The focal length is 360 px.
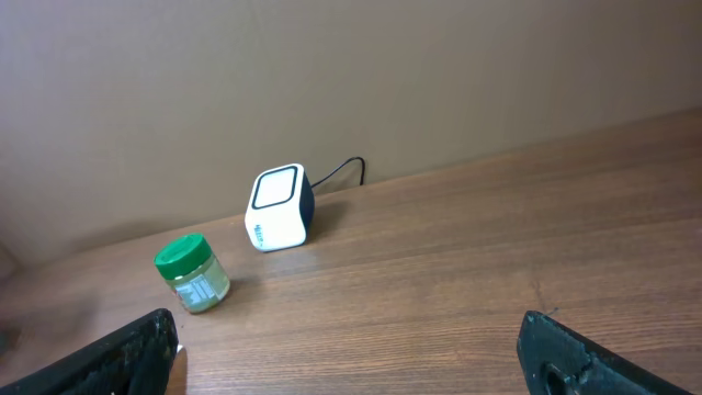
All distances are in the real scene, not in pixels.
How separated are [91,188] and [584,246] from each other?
0.880m

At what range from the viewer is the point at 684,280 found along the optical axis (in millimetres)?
283

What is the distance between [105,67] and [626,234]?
2.613 feet

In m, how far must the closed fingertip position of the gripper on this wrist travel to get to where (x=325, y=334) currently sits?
0.279

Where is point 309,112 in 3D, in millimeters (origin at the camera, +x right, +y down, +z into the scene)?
(-64, -143, 608)

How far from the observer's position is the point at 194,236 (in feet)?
1.518

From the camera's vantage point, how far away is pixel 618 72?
1.678 ft

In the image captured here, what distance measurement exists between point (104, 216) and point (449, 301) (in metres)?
0.780

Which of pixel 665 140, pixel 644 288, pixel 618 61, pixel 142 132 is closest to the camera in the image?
pixel 644 288

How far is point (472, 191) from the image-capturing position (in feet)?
1.663

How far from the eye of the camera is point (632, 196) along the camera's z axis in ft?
1.279

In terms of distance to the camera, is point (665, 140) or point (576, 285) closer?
point (576, 285)

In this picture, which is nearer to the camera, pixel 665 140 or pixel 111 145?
pixel 665 140

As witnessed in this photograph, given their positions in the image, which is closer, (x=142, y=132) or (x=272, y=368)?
(x=272, y=368)

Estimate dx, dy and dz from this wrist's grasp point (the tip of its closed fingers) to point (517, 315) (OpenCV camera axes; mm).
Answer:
(145, 67, 208)

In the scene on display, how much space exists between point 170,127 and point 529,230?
2.024 ft

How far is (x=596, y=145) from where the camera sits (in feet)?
1.678

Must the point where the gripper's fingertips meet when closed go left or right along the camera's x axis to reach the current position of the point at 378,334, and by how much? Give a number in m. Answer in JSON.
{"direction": "right", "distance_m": 0.029}

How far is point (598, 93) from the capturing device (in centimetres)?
52.8

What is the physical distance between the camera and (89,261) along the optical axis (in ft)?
2.494

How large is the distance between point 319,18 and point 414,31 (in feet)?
0.469

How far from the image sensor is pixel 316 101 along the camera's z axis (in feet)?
1.957

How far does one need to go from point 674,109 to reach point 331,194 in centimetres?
54.4

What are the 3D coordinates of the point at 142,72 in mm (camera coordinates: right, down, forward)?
(-359, -215, 617)

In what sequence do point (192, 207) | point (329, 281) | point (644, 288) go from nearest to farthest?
point (644, 288) → point (329, 281) → point (192, 207)

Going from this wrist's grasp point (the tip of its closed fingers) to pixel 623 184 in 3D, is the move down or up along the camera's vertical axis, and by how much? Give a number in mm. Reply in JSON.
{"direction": "up", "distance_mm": 48}

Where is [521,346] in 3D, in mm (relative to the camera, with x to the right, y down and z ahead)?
(46, 40, 94)
